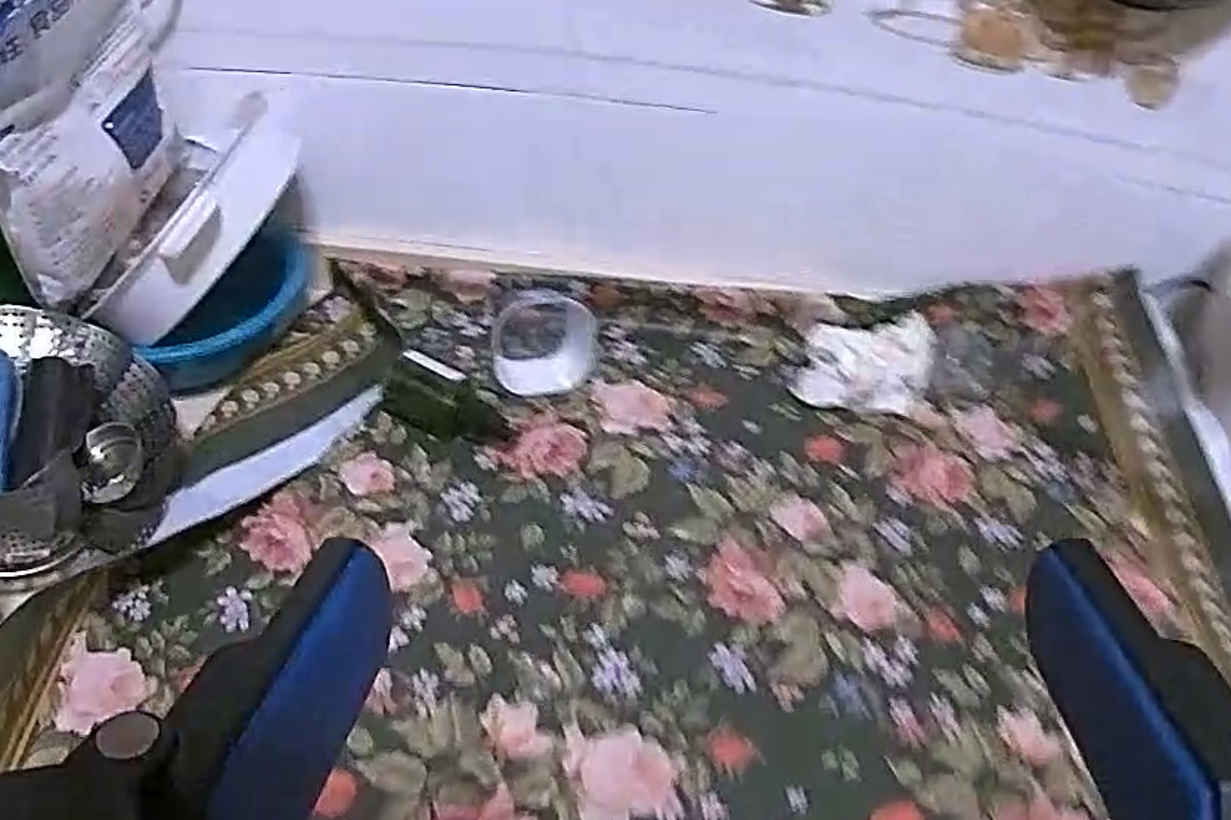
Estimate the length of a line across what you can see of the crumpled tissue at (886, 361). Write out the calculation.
Actual span ≈ 9.5 cm
Endpoints: (807, 356), (938, 365)
Span in the image = √((938 - 807)² + (365 - 356)²) = 131 px
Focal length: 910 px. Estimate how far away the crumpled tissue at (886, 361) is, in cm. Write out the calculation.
Distance from the camera = focal length × actual span / span in the image = 910 × 9.5 / 131 = 66.0 cm
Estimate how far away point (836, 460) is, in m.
0.570
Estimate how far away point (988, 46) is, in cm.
57.6
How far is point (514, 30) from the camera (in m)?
0.555
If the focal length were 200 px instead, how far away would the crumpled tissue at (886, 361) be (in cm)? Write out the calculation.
Distance from the camera = focal length × actual span / span in the image = 200 × 9.5 / 131 = 14.5 cm
